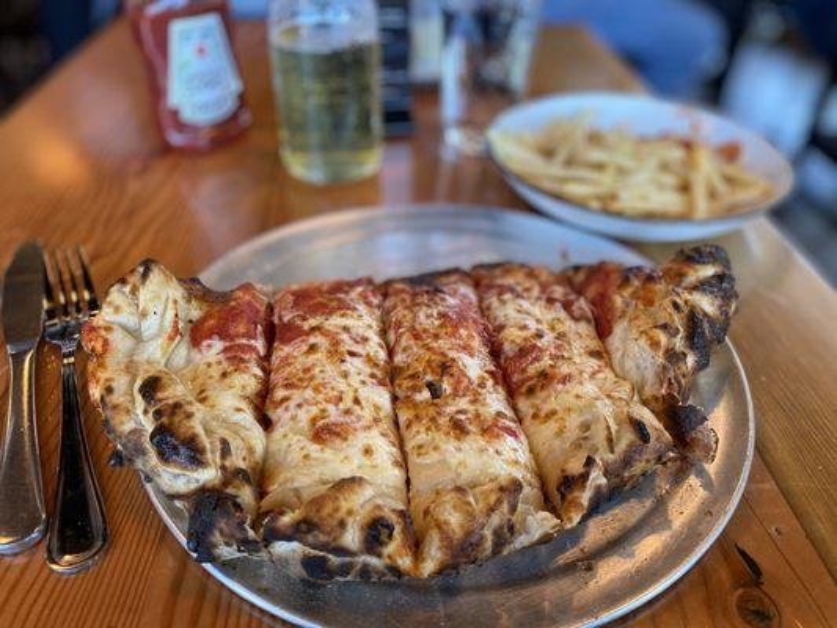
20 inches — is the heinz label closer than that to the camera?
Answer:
No.
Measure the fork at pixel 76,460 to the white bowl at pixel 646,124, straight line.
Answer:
19.1 inches.
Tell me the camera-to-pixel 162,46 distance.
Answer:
26.0 inches.
